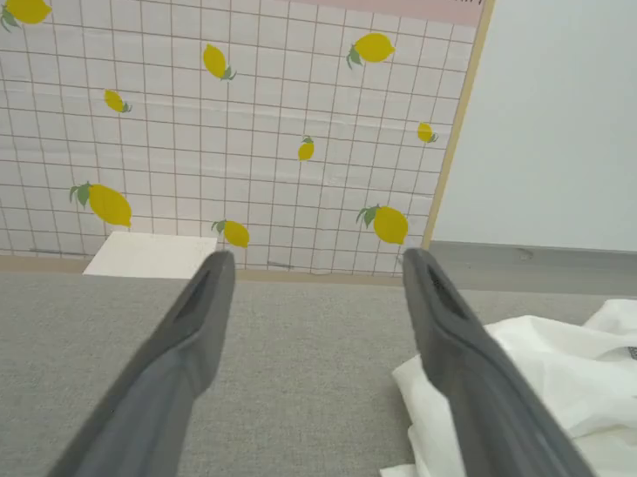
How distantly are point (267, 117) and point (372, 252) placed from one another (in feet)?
1.257

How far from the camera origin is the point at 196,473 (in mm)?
232

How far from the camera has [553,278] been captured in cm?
127.1

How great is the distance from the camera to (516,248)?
127.6 cm

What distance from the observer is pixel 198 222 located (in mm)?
898

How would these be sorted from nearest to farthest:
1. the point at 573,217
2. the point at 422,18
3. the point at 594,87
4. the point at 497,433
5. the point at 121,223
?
the point at 497,433, the point at 422,18, the point at 121,223, the point at 594,87, the point at 573,217

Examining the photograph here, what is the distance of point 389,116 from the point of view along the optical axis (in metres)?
0.837

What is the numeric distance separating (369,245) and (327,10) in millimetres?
484

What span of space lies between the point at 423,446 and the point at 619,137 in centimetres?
117.4

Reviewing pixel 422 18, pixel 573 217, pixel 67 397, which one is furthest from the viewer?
pixel 573 217

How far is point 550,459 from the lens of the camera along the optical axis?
62 mm

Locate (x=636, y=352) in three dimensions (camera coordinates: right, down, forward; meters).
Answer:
(0.193, 0.070, 0.262)

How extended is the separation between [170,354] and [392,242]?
910mm

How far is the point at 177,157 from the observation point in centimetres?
82.7

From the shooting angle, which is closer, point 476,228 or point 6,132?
point 6,132

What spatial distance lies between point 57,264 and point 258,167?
0.498m

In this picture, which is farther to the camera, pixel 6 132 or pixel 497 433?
pixel 6 132

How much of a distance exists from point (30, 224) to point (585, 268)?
1.517 m

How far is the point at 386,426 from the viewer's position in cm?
27.8

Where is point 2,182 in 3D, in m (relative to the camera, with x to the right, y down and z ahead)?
(-0.627, -0.112, 0.808)

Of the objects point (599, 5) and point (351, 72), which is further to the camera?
point (599, 5)

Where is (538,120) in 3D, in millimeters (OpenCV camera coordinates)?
(539, -292, 1063)

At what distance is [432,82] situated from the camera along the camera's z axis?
816 millimetres
